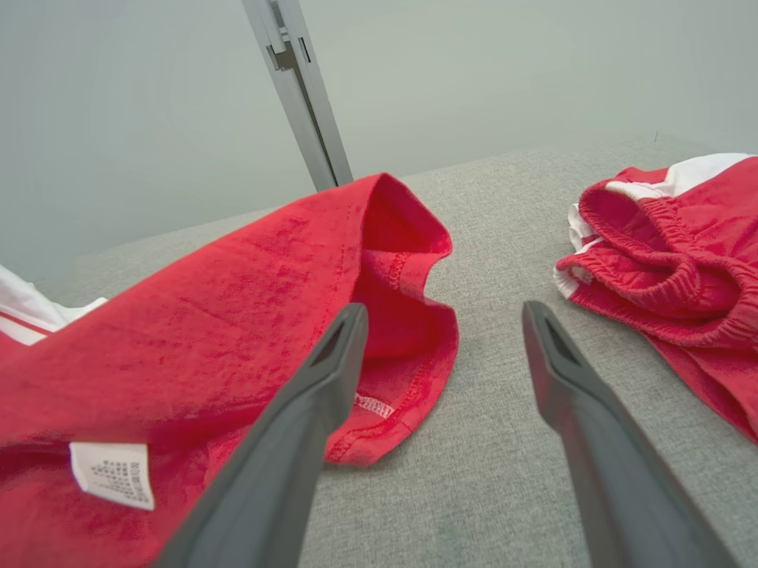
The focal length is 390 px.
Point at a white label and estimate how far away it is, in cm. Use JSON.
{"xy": [108, 464], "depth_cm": 14.3}
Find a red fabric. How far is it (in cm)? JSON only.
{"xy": [161, 373], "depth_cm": 15.6}
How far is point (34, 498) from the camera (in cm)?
13.8
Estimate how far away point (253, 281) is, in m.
0.17
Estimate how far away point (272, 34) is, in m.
0.59
